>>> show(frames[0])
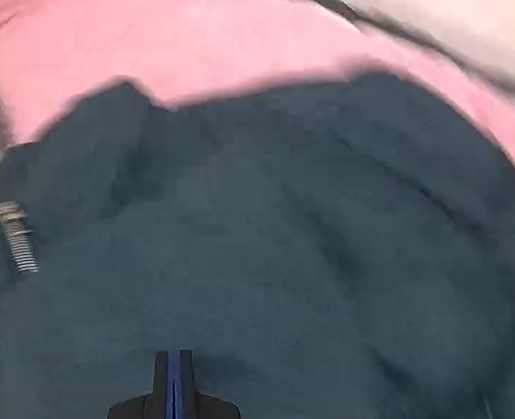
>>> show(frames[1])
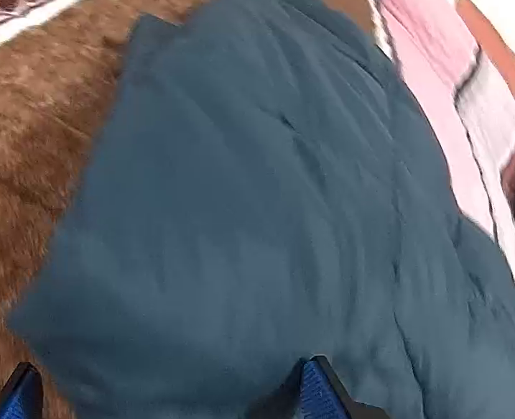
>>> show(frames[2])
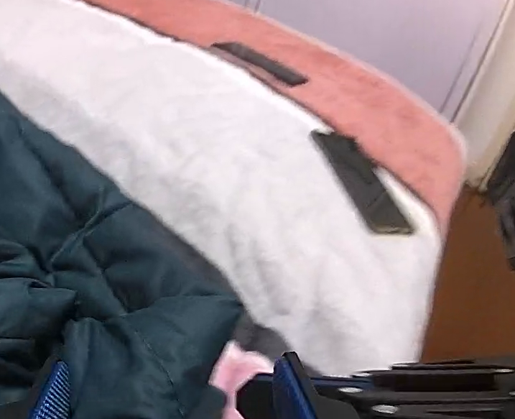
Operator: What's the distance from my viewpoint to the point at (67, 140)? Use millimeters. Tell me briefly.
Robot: That's 380 millimetres.
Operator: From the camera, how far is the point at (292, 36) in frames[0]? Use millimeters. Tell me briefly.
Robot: Roughly 408 millimetres.
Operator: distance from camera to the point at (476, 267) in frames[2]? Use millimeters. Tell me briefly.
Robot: 1305 millimetres or so.
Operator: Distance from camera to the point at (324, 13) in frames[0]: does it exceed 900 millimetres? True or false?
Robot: False
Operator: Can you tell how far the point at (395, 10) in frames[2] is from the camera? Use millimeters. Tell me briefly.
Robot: 1402 millimetres or so.
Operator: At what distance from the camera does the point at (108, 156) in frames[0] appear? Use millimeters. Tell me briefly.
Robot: Looks like 274 millimetres.
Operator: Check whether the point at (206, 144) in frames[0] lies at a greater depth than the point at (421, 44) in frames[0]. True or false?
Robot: False
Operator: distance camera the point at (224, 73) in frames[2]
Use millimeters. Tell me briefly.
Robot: 600 millimetres from the camera.
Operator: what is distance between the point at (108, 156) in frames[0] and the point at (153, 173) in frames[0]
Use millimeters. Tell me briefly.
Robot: About 38 millimetres, straight-line.
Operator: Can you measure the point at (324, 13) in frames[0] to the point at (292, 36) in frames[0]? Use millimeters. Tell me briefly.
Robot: They're about 60 millimetres apart.
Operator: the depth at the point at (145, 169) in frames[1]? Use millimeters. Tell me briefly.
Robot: That's 129 millimetres.
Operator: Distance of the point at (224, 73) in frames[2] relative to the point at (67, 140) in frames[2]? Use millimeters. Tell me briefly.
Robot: Best guess: 285 millimetres.
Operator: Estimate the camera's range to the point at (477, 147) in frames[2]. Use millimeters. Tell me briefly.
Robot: Around 1613 millimetres.
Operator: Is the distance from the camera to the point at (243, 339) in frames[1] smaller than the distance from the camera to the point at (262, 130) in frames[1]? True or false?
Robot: True
